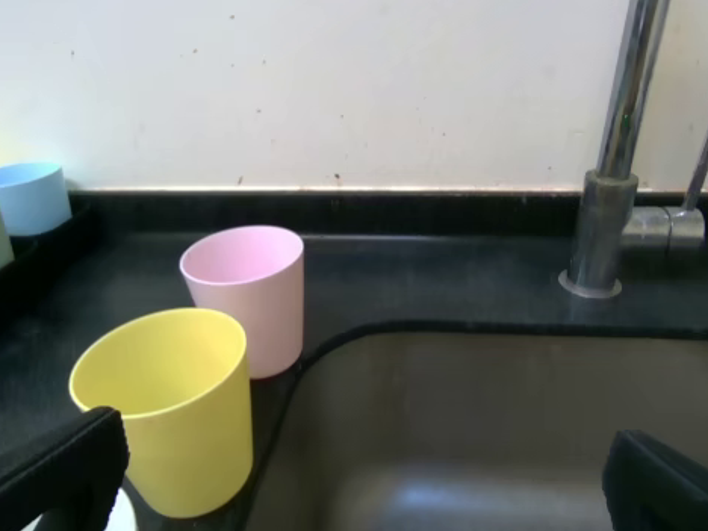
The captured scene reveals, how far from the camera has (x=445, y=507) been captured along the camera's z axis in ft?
1.16

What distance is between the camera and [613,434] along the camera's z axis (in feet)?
1.27

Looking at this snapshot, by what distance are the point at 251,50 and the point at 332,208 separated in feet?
0.52

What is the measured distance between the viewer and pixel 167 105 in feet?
1.56

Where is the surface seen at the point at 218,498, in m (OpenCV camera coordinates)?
(-0.067, 0.115, 0.244)

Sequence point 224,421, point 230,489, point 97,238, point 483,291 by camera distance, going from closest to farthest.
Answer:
point 224,421 → point 230,489 → point 483,291 → point 97,238

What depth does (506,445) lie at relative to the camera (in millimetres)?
396

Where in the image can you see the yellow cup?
(173, 403)

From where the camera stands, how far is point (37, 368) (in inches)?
13.90

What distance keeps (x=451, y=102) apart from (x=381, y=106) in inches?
2.46

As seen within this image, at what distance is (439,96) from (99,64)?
0.32 metres

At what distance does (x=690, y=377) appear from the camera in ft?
1.18

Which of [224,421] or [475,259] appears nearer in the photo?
[224,421]

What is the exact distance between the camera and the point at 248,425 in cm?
25.4

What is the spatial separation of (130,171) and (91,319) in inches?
7.18

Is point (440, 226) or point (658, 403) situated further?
point (440, 226)

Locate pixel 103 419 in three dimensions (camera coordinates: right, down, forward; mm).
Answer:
(-46, 29, 92)

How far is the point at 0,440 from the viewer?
296mm
